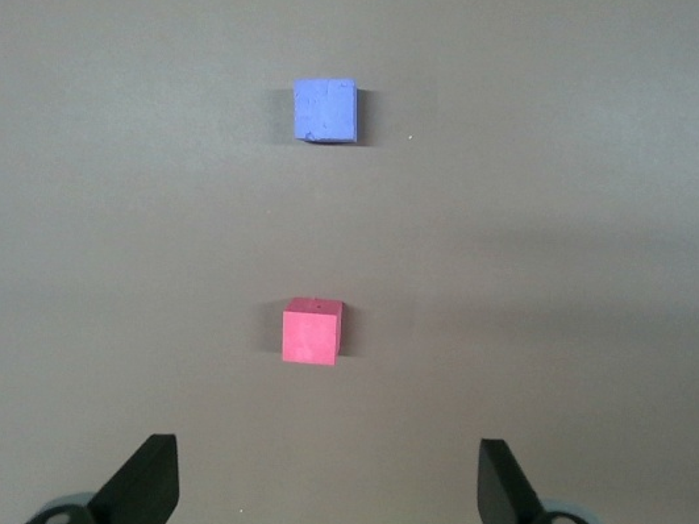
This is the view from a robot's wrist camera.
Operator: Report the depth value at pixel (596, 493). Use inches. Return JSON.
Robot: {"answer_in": 25.1}
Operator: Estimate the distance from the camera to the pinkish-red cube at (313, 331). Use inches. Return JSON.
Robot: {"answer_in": 22.3}
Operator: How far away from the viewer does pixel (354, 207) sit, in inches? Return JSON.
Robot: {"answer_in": 23.4}
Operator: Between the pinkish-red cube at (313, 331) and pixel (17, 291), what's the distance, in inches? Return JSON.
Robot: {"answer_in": 15.3}
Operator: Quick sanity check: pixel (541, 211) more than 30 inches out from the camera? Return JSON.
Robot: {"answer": false}
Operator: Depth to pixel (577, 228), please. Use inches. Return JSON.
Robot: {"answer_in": 22.9}
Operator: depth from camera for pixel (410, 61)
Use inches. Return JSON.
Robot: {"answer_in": 22.1}
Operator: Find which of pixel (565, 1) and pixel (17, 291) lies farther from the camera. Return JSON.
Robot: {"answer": "pixel (17, 291)"}
